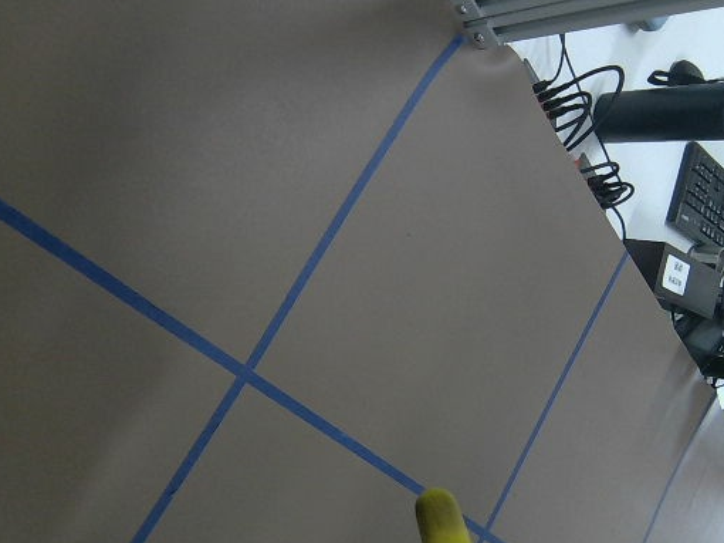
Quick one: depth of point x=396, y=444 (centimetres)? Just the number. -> 63.0
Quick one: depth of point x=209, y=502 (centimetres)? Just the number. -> 50.2
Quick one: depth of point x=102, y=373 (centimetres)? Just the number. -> 43.7
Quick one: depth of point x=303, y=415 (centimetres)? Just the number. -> 55.1
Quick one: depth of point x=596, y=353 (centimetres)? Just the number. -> 84.2
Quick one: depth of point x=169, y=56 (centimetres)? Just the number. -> 44.0
